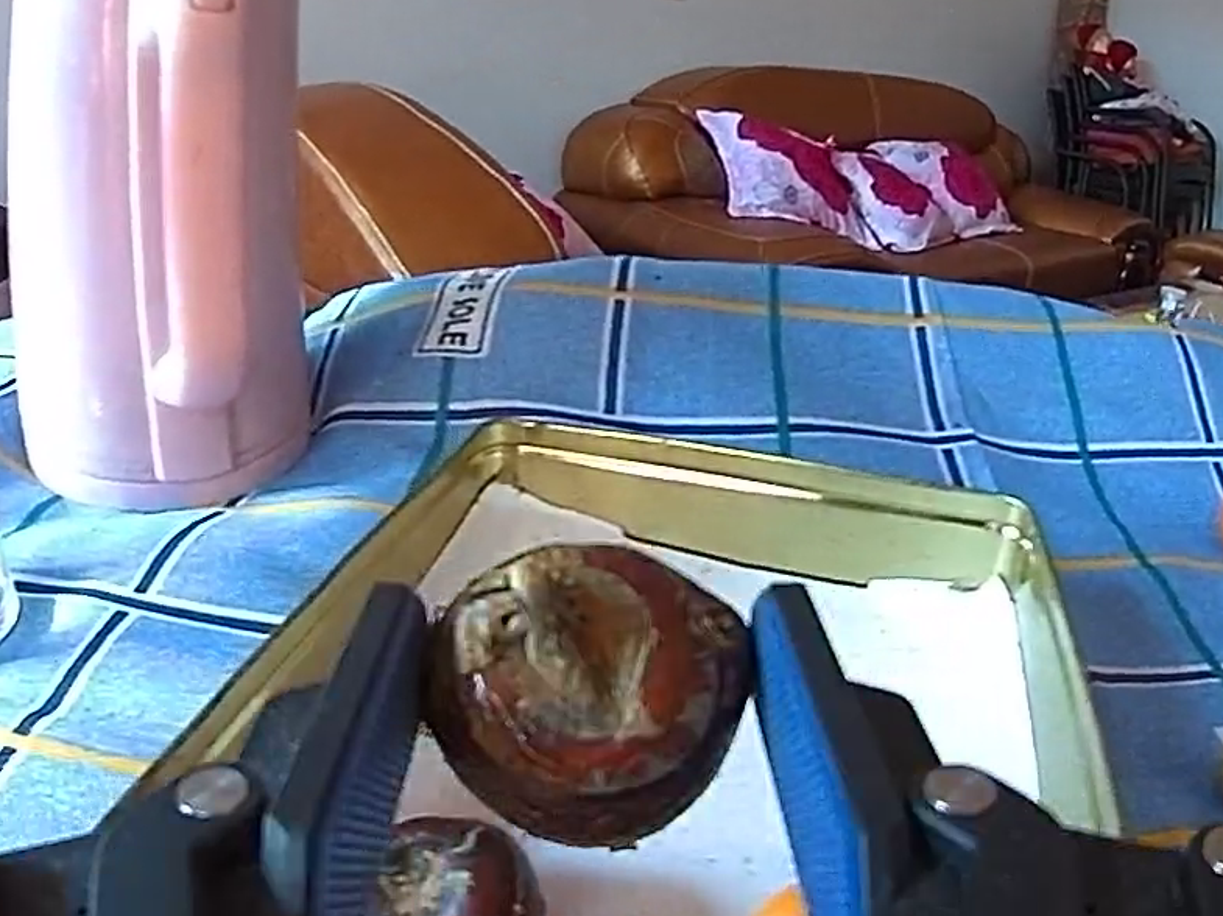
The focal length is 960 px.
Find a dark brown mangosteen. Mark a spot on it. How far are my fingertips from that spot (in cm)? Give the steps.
Where the fingertips would meet: pixel (585, 617), depth ≈ 13.1 cm
Dark brown mangosteen: pixel (591, 692), depth ≈ 10.5 cm
Forward = object depth − fingertip depth = 10.5 − 13.1 = -2.6 cm
Right of the fingertips ≈ 0.1 cm
Down from the fingertips ≈ 0.2 cm
Distance = √(forward² + right² + down²) = √((-2.6)² + 0.1² + 0.2²) = 2.6 cm
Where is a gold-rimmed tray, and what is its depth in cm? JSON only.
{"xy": [1061, 673], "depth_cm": 22.5}
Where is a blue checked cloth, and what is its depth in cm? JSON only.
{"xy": [848, 360], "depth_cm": 45.9}
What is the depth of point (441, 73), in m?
2.579
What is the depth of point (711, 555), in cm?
33.9
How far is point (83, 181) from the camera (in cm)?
31.7
